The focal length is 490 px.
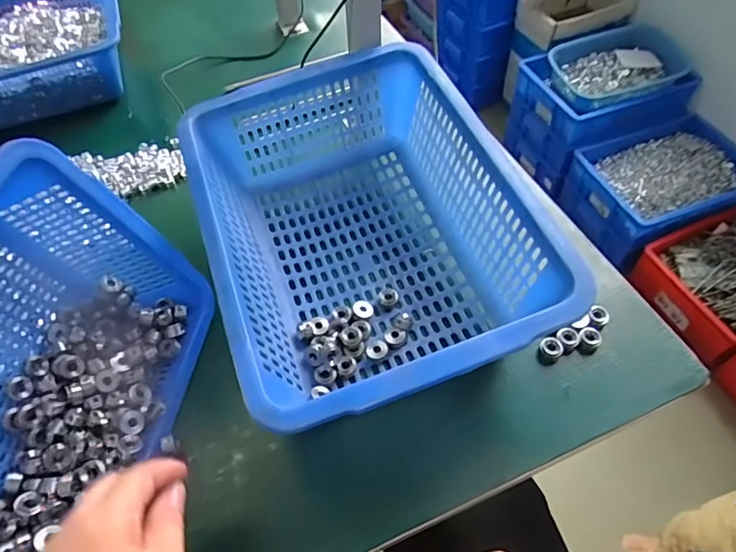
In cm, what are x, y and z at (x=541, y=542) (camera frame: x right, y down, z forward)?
(16.9, 26.1, 48.7)

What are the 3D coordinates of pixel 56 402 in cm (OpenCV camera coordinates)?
(-26.6, 10.7, 41.4)

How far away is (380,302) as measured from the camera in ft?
1.627

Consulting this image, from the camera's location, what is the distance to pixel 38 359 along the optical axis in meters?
0.429

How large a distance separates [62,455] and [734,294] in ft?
4.506

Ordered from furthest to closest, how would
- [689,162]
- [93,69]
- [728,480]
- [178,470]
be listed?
[689,162]
[728,480]
[93,69]
[178,470]

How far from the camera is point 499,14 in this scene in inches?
67.41

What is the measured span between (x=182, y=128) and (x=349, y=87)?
18.4cm

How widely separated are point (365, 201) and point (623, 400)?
1.073ft

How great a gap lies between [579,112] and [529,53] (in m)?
0.391

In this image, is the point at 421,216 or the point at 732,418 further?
the point at 732,418

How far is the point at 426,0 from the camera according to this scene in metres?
2.086

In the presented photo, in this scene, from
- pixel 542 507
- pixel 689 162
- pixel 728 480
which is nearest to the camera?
pixel 542 507

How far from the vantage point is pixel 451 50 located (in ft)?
6.163

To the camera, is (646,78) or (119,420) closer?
(119,420)

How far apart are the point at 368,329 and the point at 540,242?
17.5 centimetres

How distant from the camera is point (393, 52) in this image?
0.525 meters

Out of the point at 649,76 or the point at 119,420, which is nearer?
the point at 119,420

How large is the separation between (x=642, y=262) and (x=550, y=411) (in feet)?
3.518

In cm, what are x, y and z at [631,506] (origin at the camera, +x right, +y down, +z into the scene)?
(60.4, 52.9, 114.8)

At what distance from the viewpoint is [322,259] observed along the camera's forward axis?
53.7cm

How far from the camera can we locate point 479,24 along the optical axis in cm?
171.1

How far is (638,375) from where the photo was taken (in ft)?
1.450
